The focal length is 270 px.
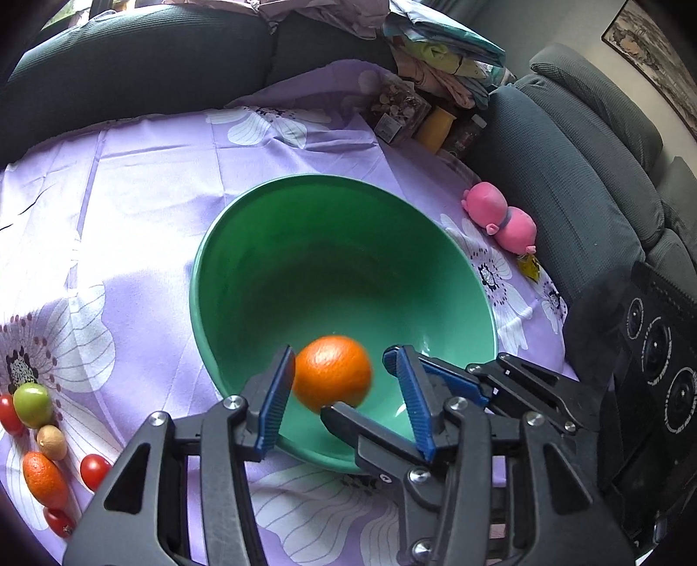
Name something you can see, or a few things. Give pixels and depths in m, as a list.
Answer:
- green bowl [244, 244]: 0.180 m
- orange [333, 379]: 0.117 m

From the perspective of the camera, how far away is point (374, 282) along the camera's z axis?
24.9 cm

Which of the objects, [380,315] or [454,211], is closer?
[380,315]

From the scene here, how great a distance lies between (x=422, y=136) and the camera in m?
0.559

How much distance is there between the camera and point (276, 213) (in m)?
0.189

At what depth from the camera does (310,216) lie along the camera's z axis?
0.694ft

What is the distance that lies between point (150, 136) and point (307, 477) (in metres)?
0.410

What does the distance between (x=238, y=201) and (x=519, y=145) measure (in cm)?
68.1

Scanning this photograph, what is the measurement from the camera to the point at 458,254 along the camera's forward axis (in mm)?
208

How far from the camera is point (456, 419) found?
0.226ft

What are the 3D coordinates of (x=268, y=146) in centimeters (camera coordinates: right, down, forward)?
(-10.4, -17.6, 29.7)

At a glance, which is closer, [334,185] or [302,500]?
[302,500]

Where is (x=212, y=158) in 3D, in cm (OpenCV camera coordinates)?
(-16.2, -14.9, 26.0)

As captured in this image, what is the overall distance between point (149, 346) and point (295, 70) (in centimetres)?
49.8

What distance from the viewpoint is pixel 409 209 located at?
216 millimetres

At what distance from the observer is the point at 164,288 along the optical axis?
0.145 m

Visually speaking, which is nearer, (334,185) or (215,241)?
(215,241)
